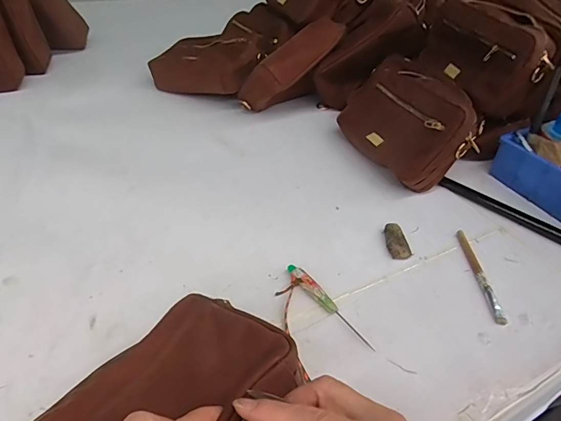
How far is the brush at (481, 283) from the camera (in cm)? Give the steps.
Opposite edges: (458, 230), (503, 325)
Real size across the view ≈ 11.4 cm
Size in pixels = √((503 - 458)² + (325 - 230)²) = 105 px
Focal length ≈ 410 px
Depth = focal length × real size / size in pixels = 410 × 11.4 / 105 = 44.5 cm
